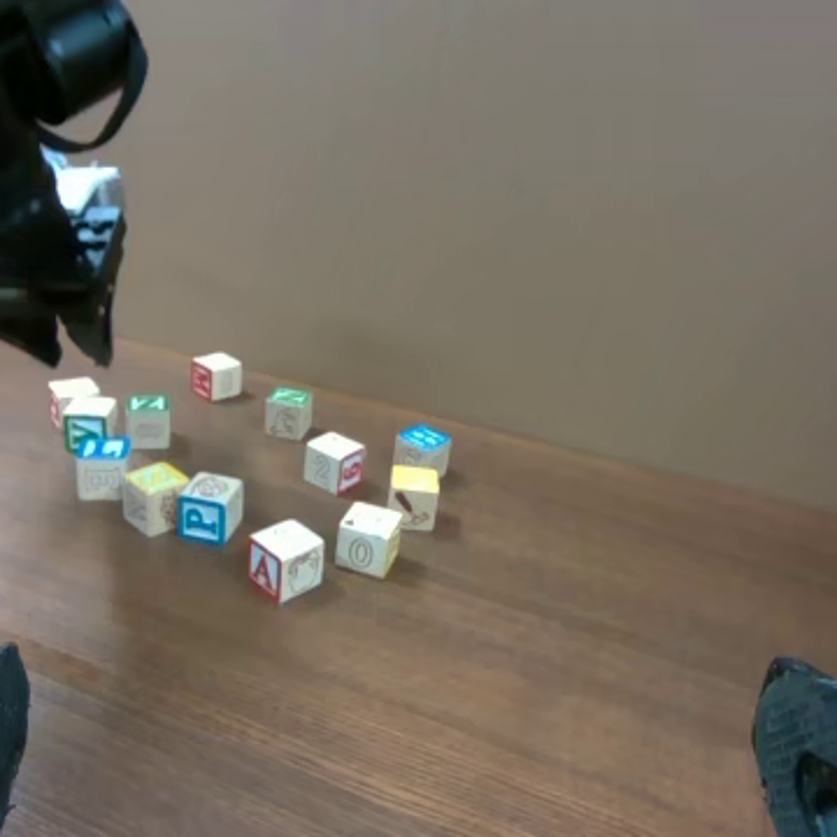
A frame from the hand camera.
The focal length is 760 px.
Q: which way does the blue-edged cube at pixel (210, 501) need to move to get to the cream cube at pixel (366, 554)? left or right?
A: right
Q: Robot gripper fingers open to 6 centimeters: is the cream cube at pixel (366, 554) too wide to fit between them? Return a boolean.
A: false
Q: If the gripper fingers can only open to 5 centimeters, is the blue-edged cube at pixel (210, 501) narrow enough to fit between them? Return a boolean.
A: true
